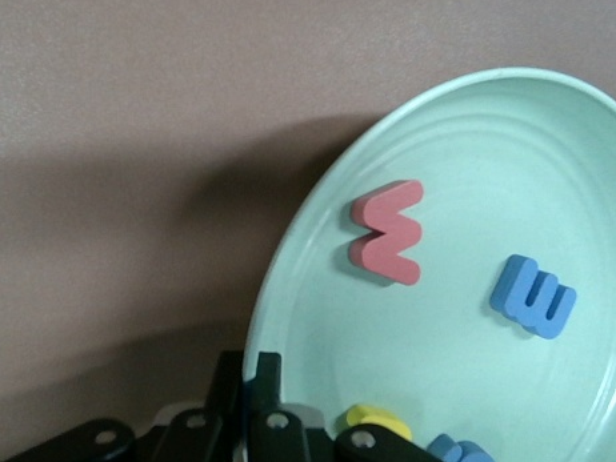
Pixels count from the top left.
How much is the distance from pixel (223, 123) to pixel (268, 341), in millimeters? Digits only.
78

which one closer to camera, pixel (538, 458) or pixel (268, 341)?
pixel (268, 341)

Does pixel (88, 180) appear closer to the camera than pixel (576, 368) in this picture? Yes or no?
Yes.

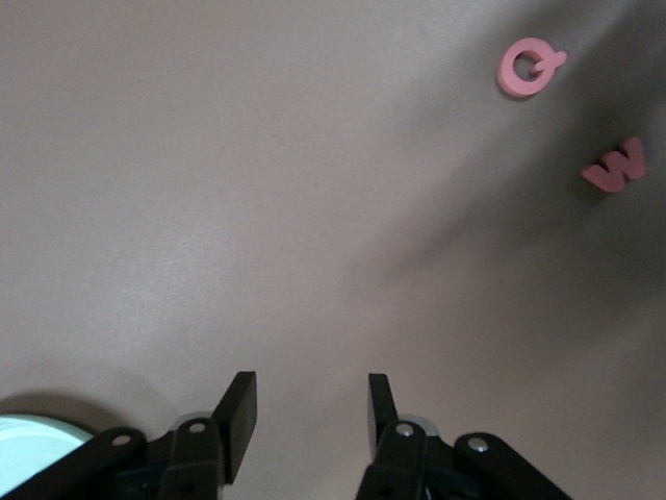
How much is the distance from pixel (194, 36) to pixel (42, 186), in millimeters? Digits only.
147

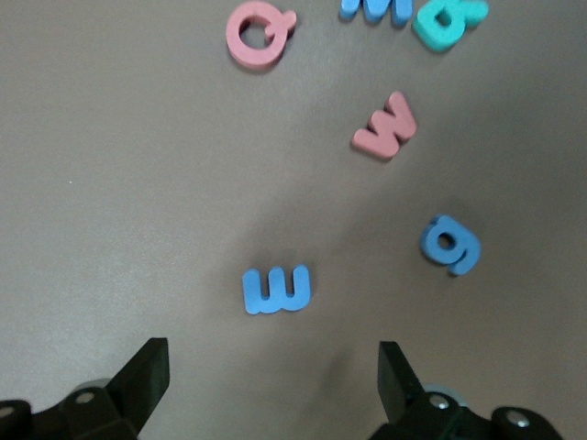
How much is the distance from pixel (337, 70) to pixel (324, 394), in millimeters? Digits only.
186

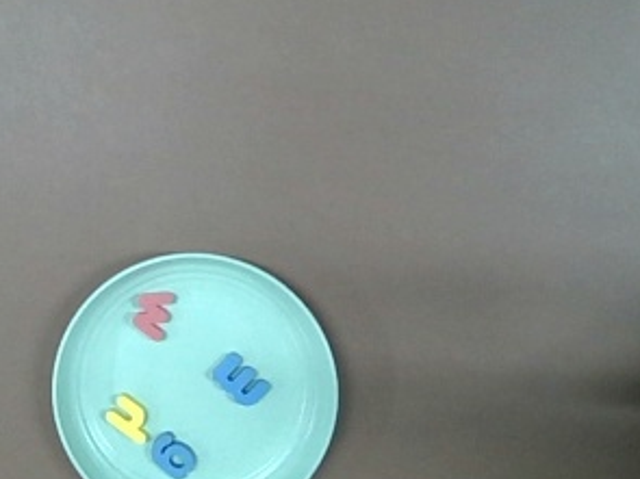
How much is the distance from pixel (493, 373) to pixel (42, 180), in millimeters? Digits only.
350

